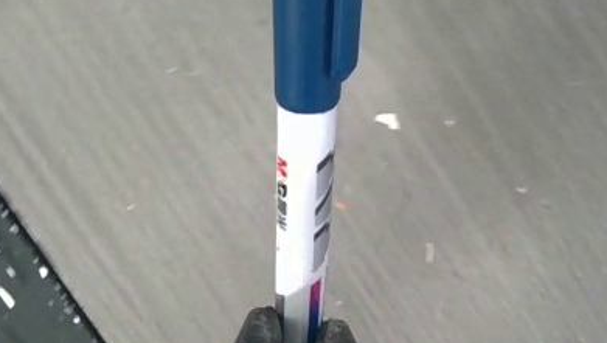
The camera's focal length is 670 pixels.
Query: What's the camera's distance to the spot at [353, 244]?
Result: Estimated at 12.7 inches.
Query: The spot at [173, 41] and the spot at [354, 258]: distance?
Result: About 5.3 inches.
Query: Which has the larger distance to the camera, the spot at [225, 81] or the spot at [303, 242]?
Result: Farther: the spot at [225, 81]
Query: Which has the larger distance to the camera, the spot at [523, 207] or the spot at [38, 306]?
Result: The spot at [38, 306], it's more distant.
Query: More than 20 inches between the camera and the spot at [173, 41]? Return a boolean.
Result: false
